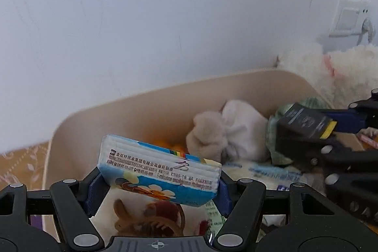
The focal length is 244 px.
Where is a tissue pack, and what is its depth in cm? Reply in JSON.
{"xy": [159, 175], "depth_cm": 11.6}
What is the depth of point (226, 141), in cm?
25.4
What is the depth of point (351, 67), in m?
0.31
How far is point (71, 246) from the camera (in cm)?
5.8
